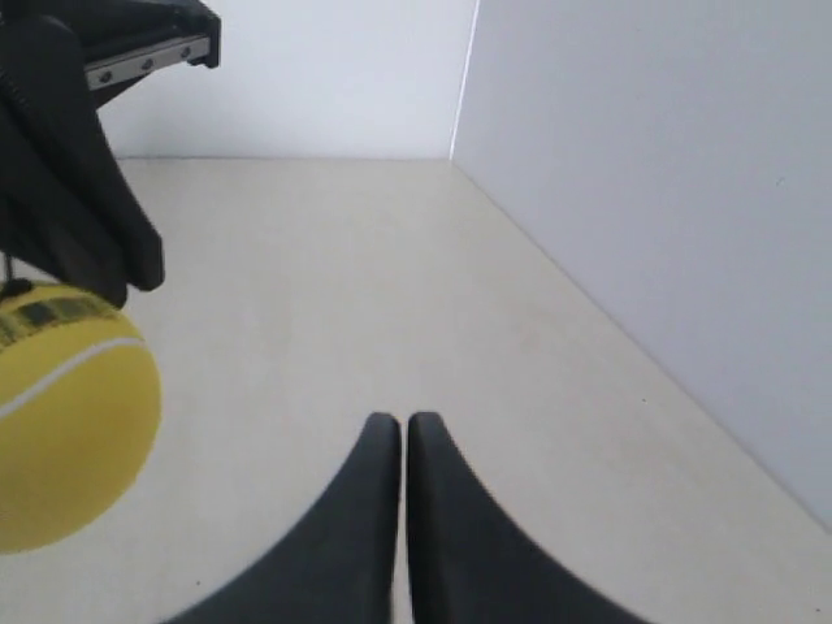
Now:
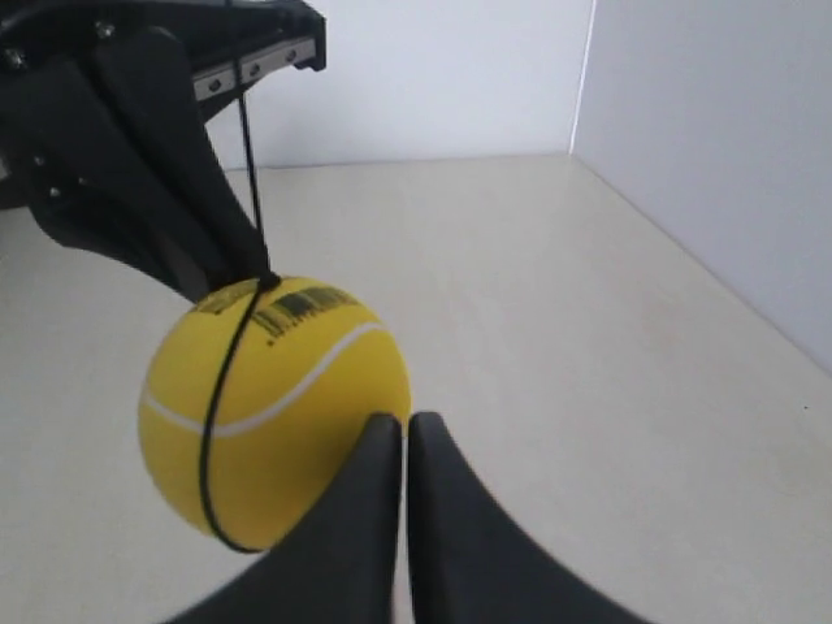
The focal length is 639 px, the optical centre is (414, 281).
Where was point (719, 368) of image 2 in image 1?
[575, 366]
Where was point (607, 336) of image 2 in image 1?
[479, 336]
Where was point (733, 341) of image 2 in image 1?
[587, 341]
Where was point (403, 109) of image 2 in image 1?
[288, 106]
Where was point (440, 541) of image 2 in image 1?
on the gripper
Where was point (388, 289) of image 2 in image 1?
[270, 288]
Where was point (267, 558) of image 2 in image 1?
on the gripper
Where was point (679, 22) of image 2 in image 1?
[549, 47]
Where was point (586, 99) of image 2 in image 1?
[465, 109]
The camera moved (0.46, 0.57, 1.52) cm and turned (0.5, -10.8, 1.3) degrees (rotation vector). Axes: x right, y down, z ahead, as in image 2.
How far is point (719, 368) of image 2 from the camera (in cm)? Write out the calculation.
Match in image 1: (575, 366)
Lens distortion: small
Corrected for the turn = (575, 366) rotated by (-0.5, 10.8, -1.3) degrees = (714, 372)
Disparity in x = 714 - 719 = -5 px, too small to triangulate
Depth by eye ≈ 45.0 cm
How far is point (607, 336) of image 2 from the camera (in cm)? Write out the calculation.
Match in image 1: (479, 336)
Lens distortion: small
Corrected for the turn = (479, 336) rotated by (-0.5, 10.8, -1.3) degrees = (606, 341)
Disparity in y = 341 - 336 = 5 px, too small to triangulate
Depth by eye ≈ 48.2 cm
